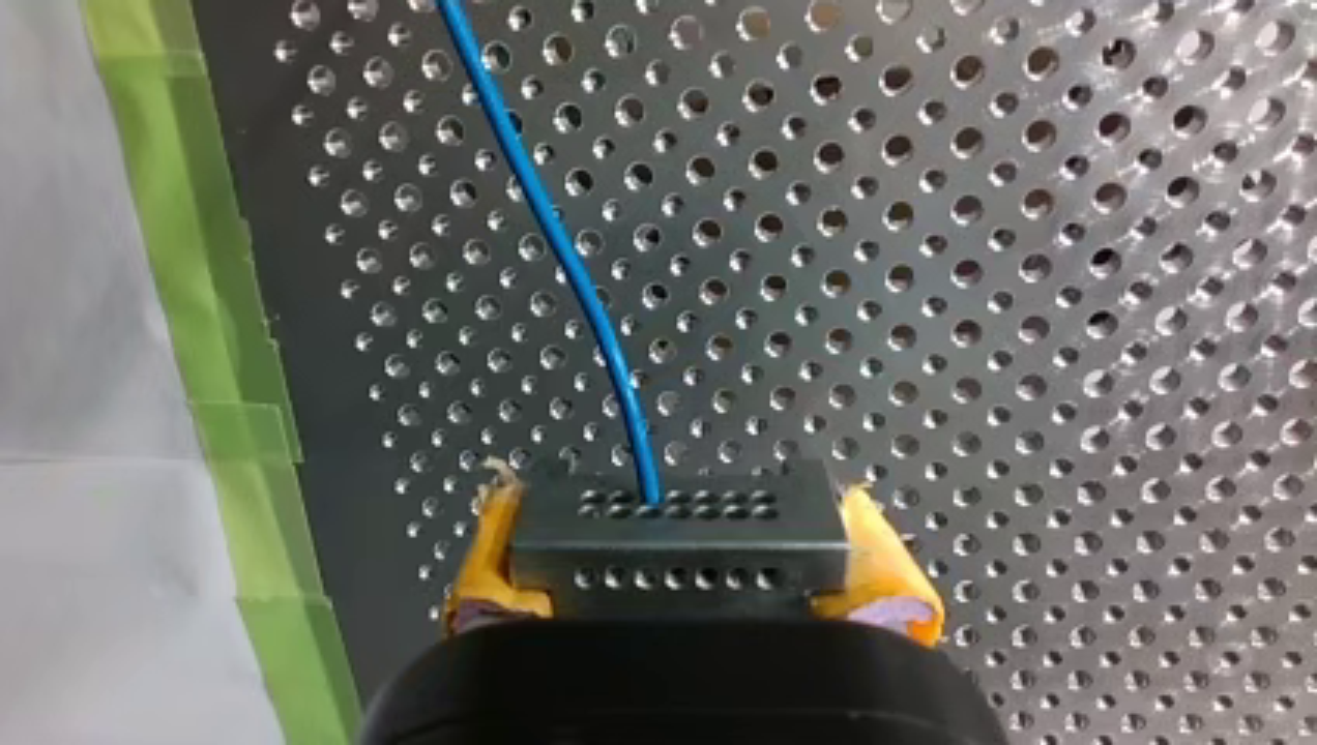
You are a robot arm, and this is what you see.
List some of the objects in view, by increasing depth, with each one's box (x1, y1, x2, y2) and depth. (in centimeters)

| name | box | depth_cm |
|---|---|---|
| green tape | [84, 0, 360, 745] | 31.1 |
| white paper sheet | [0, 0, 283, 745] | 42.8 |

